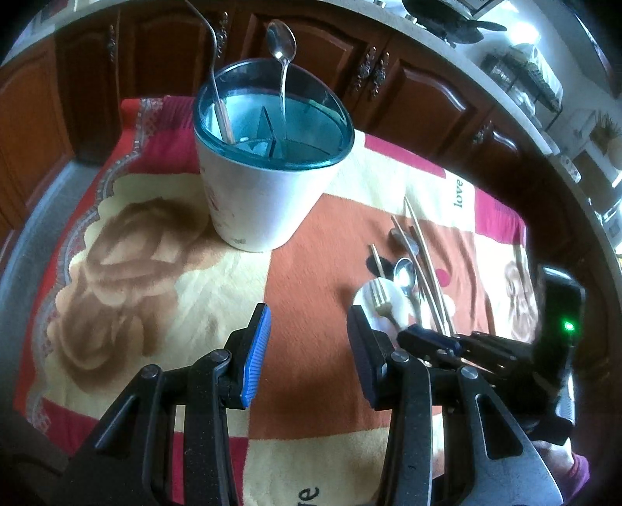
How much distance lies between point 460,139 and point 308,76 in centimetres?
71.0

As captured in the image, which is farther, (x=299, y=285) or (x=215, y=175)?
(x=299, y=285)

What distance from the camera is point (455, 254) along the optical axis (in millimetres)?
317

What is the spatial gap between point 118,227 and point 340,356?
25.2cm

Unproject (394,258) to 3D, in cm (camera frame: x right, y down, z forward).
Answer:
(10.4, 0.5, 27.4)

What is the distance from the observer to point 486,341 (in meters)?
0.165

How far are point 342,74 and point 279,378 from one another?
67.9 centimetres

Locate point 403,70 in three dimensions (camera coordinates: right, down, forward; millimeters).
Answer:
(259, -495, 465)

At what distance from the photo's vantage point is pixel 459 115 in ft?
1.767

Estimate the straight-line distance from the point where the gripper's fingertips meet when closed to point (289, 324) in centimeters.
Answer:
7.4

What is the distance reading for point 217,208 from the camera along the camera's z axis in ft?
0.572

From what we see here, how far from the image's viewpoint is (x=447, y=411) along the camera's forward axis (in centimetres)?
5.8

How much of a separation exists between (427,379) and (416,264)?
21.8cm

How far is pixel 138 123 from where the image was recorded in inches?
9.65

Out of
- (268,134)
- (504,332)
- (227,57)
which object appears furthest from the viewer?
(227,57)

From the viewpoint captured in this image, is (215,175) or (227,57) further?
(227,57)

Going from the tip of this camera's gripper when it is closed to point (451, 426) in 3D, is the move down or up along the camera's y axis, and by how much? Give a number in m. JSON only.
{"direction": "down", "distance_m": 0.020}

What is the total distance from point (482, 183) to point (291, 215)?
3.055 ft

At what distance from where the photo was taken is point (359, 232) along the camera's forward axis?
0.912 feet

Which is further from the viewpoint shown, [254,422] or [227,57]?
[227,57]

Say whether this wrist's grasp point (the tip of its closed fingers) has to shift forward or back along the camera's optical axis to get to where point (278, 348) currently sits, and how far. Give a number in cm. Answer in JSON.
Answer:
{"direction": "forward", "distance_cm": 5.4}

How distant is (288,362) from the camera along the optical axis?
18.1 centimetres

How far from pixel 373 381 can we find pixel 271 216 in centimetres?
13.3

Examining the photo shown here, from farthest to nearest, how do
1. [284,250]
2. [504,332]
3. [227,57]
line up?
[227,57], [504,332], [284,250]

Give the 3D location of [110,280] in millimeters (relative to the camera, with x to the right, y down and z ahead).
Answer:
(-180, 23, 163)

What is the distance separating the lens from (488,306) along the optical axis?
0.953 ft

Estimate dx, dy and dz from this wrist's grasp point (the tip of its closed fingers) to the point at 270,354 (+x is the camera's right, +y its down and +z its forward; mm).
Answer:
(-30, 45, 49)
